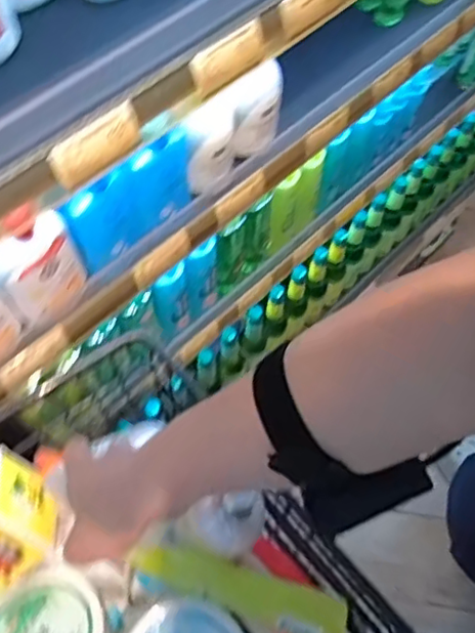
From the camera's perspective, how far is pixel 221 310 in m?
0.897

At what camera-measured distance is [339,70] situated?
735 mm

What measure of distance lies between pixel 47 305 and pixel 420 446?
350 mm

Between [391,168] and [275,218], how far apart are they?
297 millimetres

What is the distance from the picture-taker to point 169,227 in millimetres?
615

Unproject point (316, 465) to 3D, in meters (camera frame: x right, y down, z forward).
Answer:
(0.039, 0.069, 0.331)

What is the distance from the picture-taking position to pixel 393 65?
74.0cm

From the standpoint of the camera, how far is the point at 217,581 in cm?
51.3

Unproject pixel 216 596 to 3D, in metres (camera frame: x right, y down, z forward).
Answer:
(-0.017, 0.200, 0.510)

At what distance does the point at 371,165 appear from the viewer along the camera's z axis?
0.978 meters

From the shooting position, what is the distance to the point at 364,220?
110.3 cm

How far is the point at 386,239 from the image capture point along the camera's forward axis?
1.251 m

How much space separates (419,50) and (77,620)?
68.5 centimetres

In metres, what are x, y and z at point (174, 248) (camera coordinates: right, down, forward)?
(-0.063, -0.073, 0.627)

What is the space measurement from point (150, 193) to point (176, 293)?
241 mm

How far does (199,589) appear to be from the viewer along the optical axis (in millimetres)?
512
